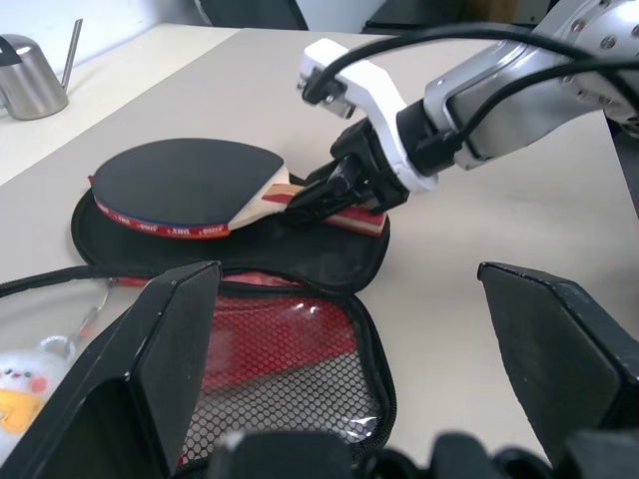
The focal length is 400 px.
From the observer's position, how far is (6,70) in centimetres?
49.0

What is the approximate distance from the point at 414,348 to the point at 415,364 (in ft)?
0.04

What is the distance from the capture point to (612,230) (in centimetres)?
30.3

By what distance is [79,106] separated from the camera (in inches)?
21.82

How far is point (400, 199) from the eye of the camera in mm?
257

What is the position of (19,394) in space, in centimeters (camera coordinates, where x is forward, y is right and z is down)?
(19.7, -15.4, 7.6)

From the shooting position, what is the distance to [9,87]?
0.50 m

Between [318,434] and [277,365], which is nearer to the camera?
[318,434]

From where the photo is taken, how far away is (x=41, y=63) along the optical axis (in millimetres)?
519

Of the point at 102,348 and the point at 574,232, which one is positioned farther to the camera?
the point at 574,232

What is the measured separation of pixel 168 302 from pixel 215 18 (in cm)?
95.2

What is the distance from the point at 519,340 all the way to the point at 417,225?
23.8 cm

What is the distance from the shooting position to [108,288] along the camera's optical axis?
288mm

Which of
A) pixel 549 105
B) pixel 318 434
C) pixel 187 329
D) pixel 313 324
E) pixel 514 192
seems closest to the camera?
pixel 318 434

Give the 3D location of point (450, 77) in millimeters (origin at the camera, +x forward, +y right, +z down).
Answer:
(215, 72, -93)

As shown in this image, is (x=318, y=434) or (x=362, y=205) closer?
(x=318, y=434)

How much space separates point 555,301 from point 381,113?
17.4 cm

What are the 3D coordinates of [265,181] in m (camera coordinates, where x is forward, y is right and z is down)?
(0.317, -0.045, -0.052)

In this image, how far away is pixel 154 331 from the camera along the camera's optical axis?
65mm

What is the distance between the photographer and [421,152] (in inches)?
8.92

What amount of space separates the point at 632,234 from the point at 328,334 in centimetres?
25.2

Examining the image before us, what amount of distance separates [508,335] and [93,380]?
0.274ft

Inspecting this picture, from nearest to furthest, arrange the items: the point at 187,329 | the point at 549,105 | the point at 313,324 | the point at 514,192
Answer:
the point at 187,329 < the point at 549,105 < the point at 313,324 < the point at 514,192
